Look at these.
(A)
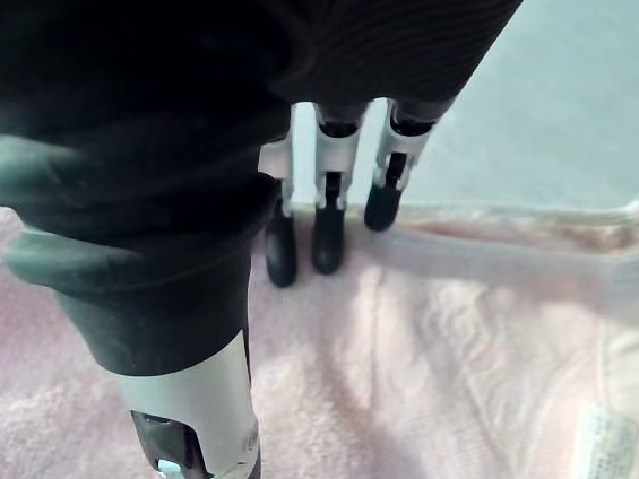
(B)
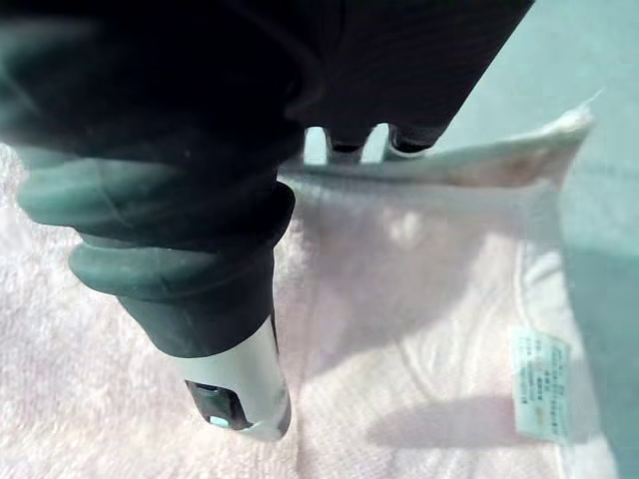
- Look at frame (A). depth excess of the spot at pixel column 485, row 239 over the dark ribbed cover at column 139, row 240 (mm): 128
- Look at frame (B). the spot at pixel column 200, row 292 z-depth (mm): 62
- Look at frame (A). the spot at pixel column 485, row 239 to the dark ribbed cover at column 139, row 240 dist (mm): 172
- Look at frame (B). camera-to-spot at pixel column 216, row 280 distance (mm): 61
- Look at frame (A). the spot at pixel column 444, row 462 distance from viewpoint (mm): 162
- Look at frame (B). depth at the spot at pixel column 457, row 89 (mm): 73
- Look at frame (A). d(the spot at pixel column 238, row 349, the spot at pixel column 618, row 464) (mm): 201
